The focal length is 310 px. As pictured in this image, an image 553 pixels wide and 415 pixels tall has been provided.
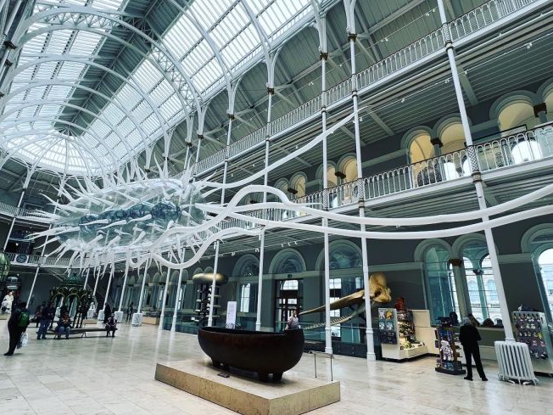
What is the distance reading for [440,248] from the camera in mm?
10524

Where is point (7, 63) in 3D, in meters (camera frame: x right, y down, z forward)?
(-6.74, -3.61, 7.89)

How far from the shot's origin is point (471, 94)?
9.95 m

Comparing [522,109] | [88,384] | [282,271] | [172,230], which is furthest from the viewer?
[282,271]

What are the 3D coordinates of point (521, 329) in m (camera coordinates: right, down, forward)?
(5.36, 2.68, 6.68)

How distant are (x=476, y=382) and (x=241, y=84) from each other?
50.9 ft

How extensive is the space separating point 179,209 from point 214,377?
302 centimetres

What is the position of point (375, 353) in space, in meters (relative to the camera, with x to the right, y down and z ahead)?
(2.74, 4.05, 8.54)

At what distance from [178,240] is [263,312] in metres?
13.0

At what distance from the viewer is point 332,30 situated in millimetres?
12692

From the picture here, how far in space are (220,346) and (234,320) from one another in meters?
7.70

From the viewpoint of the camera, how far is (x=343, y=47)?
12.8 meters

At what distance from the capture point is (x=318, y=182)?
46.3 ft

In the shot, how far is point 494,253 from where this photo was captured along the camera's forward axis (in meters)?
6.30

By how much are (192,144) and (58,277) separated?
1682 centimetres

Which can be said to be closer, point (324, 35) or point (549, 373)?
point (549, 373)

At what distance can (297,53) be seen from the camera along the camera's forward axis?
46.1 feet

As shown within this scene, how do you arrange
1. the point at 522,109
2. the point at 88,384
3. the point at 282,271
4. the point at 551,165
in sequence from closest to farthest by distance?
the point at 88,384
the point at 551,165
the point at 522,109
the point at 282,271

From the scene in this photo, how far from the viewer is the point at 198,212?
290 cm

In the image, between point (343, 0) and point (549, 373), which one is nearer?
point (549, 373)

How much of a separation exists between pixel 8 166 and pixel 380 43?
28331 millimetres

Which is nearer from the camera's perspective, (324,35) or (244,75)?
(324,35)

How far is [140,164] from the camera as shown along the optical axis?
23408 mm
